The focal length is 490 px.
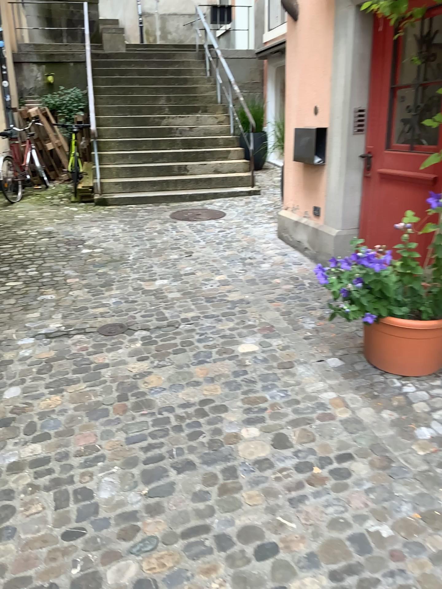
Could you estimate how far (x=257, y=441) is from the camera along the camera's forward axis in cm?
220

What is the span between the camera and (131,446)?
2.20 meters

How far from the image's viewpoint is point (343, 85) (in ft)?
12.0

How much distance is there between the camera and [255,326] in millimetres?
3205

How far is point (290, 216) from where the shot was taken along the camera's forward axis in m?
4.68

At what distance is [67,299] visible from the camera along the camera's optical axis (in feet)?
12.1

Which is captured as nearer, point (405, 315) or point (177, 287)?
point (405, 315)

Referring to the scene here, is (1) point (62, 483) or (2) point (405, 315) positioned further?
(2) point (405, 315)

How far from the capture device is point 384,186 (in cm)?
360

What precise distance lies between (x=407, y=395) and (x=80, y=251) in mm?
3343

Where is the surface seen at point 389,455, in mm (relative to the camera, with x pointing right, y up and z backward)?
(725, -719, -2102)

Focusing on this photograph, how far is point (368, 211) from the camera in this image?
381cm

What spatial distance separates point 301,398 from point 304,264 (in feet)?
6.44

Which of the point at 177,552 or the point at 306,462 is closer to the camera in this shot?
the point at 177,552

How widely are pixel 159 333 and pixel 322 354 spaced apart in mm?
1036

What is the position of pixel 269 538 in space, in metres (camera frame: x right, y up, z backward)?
(0.18, -0.89, -1.75)

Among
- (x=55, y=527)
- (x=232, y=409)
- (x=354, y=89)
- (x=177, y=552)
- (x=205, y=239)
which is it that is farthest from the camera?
(x=205, y=239)

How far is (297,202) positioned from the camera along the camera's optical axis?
454 cm

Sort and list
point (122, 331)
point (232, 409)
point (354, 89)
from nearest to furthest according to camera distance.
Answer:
point (232, 409)
point (122, 331)
point (354, 89)

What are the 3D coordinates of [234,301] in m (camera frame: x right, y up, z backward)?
(0.11, -0.10, -3.57)

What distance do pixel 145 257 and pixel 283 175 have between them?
1.52 metres

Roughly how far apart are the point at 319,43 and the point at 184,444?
3.32 m

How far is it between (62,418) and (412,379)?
71.5 inches
